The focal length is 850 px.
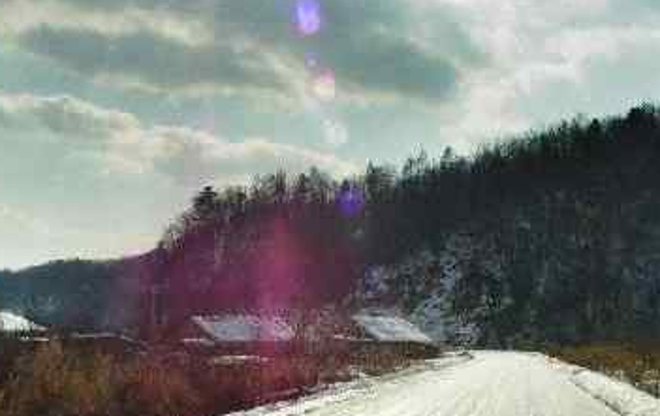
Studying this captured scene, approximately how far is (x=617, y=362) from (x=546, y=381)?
1374 centimetres

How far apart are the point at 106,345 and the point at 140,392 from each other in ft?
110

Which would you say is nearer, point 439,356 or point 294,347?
point 294,347

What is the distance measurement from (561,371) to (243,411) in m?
25.4

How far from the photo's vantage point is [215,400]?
20605mm

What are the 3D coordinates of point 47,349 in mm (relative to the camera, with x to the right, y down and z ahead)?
(-6898, 3483, 21161)

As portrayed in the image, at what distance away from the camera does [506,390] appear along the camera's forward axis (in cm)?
2370

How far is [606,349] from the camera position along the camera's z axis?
57.8 meters

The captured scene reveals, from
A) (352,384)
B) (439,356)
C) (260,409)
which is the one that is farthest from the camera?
(439,356)

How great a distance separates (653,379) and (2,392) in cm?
2224

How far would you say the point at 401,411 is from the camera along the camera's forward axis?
16.7m

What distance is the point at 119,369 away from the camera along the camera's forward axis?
2036 cm

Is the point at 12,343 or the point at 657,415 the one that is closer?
the point at 657,415

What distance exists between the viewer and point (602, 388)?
2459 centimetres

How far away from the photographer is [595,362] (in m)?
46.0

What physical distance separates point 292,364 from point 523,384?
363 inches

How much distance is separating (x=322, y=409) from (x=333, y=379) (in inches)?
583

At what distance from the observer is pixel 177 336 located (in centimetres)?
7019

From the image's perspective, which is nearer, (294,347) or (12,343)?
(12,343)

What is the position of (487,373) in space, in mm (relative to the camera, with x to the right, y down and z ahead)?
(6757, 7089, 35610)

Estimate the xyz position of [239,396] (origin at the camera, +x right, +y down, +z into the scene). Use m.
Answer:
(-2.31, 4.84, 21.72)

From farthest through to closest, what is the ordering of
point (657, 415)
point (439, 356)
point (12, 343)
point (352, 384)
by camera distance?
point (439, 356), point (12, 343), point (352, 384), point (657, 415)

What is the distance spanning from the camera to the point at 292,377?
2846cm
